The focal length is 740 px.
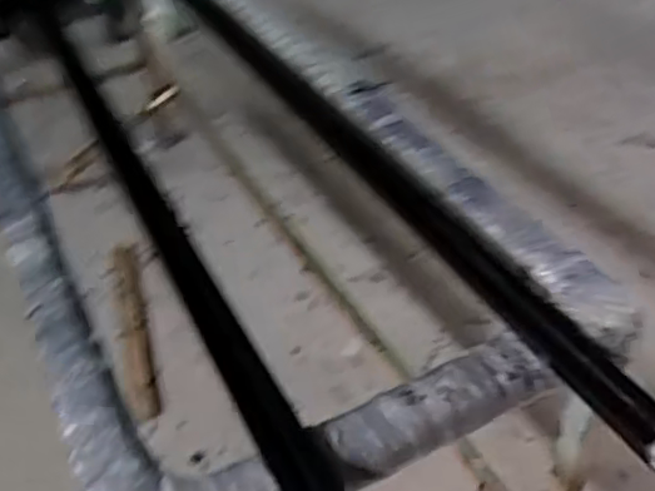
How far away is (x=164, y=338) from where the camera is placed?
1755mm

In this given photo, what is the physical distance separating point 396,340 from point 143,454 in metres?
1.12

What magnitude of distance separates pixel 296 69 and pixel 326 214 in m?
0.92

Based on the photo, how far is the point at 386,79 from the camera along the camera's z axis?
2708 mm

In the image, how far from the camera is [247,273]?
186.5 centimetres

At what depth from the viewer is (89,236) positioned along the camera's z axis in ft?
7.49

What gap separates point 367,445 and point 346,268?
1.29 metres

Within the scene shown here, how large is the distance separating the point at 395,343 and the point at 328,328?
18.6 centimetres

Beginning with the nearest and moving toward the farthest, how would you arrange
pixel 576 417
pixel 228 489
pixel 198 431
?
pixel 228 489 < pixel 576 417 < pixel 198 431

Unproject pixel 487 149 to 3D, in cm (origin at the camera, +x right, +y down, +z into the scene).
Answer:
(50.2, -30.0, 230.3)

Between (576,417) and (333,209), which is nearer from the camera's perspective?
(576,417)

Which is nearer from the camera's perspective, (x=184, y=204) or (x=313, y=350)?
(x=313, y=350)

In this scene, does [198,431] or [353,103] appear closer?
[353,103]

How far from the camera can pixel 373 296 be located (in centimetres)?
181.2

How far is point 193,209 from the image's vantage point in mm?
1971

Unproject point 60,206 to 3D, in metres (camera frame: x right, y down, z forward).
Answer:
(-0.797, -0.118, 2.236)

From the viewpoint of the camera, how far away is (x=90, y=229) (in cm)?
227.7

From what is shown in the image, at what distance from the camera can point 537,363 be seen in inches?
25.61

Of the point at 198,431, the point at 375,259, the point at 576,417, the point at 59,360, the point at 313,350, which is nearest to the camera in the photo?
the point at 59,360

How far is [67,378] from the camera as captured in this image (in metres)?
0.66

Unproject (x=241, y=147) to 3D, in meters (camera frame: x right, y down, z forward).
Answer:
(-0.259, -0.295, 2.230)

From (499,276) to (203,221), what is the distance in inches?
52.13

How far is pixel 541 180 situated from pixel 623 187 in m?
0.23
